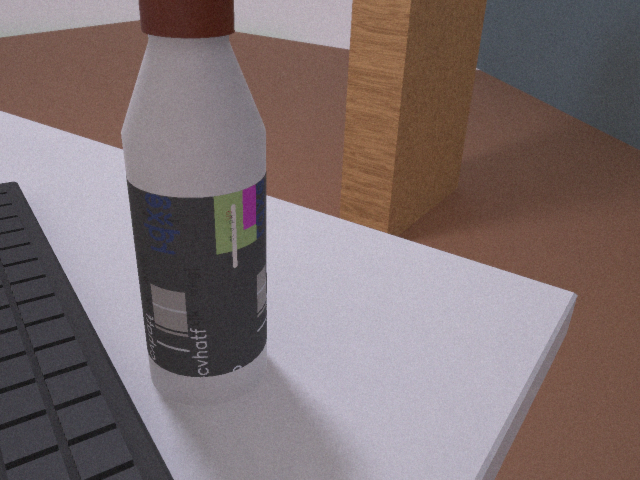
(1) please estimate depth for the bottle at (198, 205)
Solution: 19.8 cm
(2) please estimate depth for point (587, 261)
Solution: 182.7 cm
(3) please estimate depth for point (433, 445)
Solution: 22.5 cm
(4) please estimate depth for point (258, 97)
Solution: 338.3 cm
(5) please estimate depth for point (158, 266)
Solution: 21.1 cm
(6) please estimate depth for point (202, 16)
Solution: 18.1 cm
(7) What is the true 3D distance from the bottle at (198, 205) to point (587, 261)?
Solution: 184.4 cm
